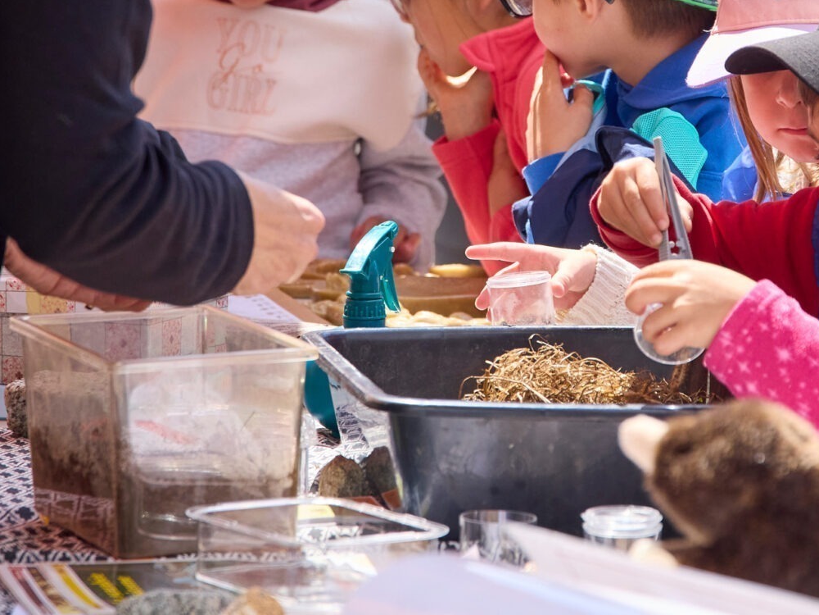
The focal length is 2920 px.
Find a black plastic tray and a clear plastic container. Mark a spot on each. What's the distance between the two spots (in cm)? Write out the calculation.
Black plastic tray: pixel (493, 430), depth ≈ 245.5 cm
Clear plastic container: pixel (157, 421), depth ≈ 251.3 cm
Difference in the image plane ≈ 29.4 cm
Depth difference = 251.3 - 245.5 = 5.8 cm
Total distance = sqrt(difference in the image plane^2 + depth difference^2) = sqrt(29.4^2 + 5.8^2) = 30.0 cm
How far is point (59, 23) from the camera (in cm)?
230.4
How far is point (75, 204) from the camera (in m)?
2.338
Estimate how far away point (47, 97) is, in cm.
230.5
